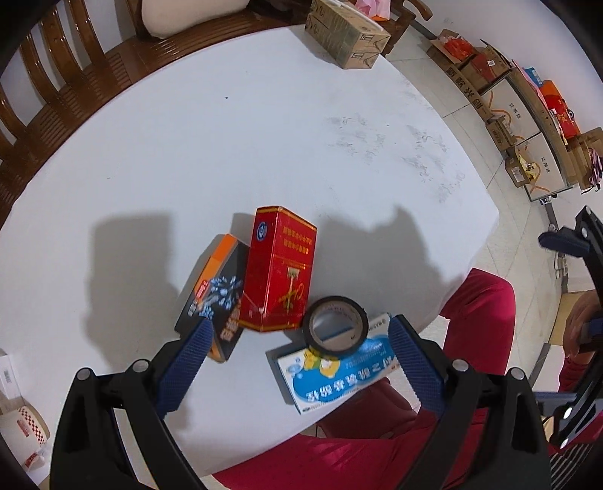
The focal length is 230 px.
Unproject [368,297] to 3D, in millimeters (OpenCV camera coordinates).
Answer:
(67, 43, 216)

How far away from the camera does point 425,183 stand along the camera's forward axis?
0.246m

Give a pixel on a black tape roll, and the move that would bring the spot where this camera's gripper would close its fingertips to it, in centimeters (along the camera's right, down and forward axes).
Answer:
[335,326], offset (3.3, 3.1, 7.0)

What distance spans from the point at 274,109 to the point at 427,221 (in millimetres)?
216

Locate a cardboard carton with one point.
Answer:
(346, 34)

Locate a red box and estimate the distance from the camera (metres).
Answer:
(279,271), 0.155 metres

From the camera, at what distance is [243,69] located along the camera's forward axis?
22.0 cm

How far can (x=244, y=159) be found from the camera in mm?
208

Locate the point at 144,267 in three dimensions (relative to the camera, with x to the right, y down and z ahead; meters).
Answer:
(-0.144, 0.012, 0.179)

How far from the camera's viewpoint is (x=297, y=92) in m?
0.228

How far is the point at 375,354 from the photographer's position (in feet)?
0.609

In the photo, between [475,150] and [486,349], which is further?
[475,150]

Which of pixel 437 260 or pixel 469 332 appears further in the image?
pixel 469 332

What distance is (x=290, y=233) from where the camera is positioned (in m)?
0.164

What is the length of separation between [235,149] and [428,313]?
10.75 inches

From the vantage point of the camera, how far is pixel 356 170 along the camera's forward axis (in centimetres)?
22.8

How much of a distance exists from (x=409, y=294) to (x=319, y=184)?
149mm

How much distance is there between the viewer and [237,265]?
17.3cm

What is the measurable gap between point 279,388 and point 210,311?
99 mm

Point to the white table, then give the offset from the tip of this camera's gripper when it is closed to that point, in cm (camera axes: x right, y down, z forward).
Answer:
[226,150], offset (-7.3, -13.7, 7.5)

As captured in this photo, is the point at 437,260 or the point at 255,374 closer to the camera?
the point at 255,374
